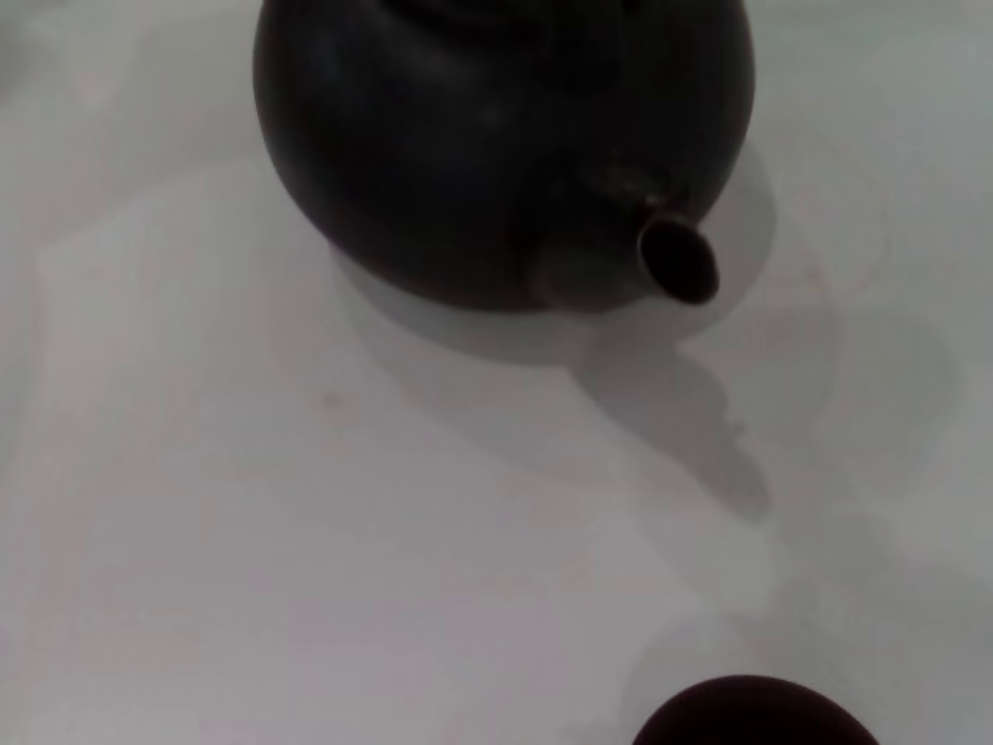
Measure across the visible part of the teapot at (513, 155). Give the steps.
Real size: about 12.1 cm
Endpoints: (270, 155), (737, 155)
Size in the image = 737 - 270 = 467 px
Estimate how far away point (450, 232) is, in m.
0.22
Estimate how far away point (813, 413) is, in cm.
26.3
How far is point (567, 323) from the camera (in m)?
0.28
